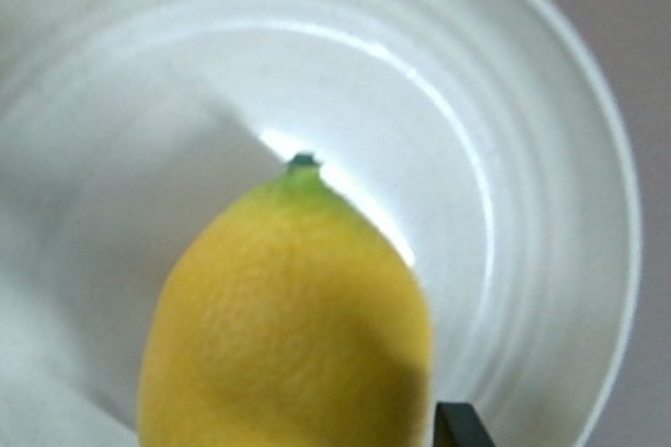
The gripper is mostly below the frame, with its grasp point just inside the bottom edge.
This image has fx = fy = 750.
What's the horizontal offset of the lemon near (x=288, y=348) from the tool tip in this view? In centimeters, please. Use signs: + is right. 1.5
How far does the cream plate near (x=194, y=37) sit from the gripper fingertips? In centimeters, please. 9.0
